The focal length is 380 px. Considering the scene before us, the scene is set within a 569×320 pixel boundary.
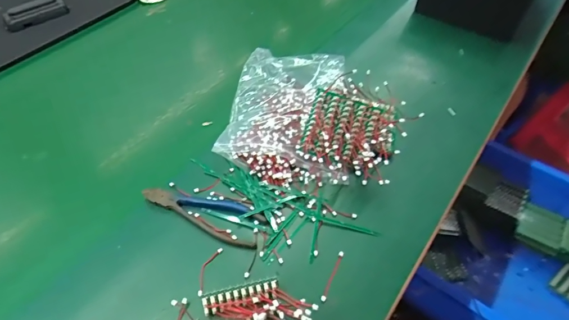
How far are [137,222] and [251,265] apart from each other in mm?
143

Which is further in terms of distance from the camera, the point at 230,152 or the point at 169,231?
the point at 230,152

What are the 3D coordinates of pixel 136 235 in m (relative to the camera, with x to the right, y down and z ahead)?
(-0.166, 0.085, 0.424)

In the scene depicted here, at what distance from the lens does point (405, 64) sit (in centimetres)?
66.6

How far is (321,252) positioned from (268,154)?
0.440 ft

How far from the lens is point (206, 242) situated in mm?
417

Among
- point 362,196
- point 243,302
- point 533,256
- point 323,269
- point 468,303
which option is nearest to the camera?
point 243,302

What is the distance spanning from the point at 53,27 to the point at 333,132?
23.26 inches

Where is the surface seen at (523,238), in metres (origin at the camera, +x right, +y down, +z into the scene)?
(0.526, 0.174, 0.829)

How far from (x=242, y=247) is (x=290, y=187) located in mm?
95

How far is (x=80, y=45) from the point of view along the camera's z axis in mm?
649

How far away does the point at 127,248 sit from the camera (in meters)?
0.415

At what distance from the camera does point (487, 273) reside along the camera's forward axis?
0.801 meters

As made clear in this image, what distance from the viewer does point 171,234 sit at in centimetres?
42.3

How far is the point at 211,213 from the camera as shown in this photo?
43.9 cm

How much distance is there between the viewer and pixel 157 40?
0.695 meters

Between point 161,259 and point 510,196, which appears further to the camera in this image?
point 510,196

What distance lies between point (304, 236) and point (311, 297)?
0.068m

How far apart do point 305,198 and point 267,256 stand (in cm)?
8.5

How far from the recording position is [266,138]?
1.573 ft

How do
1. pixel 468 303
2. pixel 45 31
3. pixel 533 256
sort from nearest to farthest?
pixel 468 303, pixel 45 31, pixel 533 256

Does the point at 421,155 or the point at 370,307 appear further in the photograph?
the point at 421,155

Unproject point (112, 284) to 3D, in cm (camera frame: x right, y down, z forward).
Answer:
(-18.0, 13.0, 39.3)
